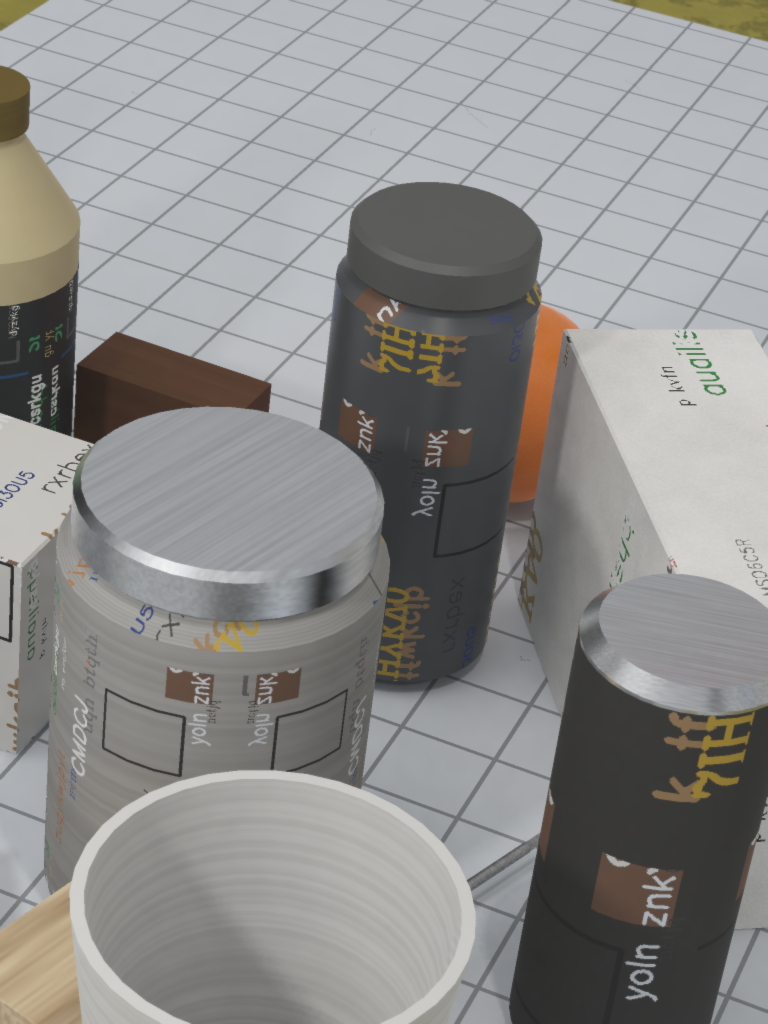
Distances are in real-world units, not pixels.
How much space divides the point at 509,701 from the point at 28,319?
7.57 inches

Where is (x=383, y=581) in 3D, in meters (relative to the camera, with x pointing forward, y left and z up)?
(0.630, 0.000, -0.018)

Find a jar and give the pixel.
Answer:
(435, 402)

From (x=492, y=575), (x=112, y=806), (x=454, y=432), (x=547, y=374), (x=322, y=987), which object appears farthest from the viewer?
(x=547, y=374)

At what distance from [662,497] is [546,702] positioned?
112 millimetres

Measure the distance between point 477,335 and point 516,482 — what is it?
0.473 ft

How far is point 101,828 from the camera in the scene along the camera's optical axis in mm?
544

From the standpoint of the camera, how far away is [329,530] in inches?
24.08

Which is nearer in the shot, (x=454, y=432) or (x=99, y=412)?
(x=454, y=432)

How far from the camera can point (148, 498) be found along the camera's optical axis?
61.5 centimetres

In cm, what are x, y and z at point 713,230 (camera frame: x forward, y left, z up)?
(106.6, -14.1, 12.0)

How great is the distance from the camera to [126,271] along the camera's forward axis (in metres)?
0.98

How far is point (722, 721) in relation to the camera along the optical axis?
574 mm

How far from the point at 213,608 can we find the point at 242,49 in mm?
623

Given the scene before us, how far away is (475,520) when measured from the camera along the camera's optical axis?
74.6 centimetres

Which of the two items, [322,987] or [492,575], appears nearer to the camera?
[322,987]

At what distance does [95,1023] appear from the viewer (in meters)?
0.52

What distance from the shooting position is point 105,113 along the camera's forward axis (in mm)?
1098
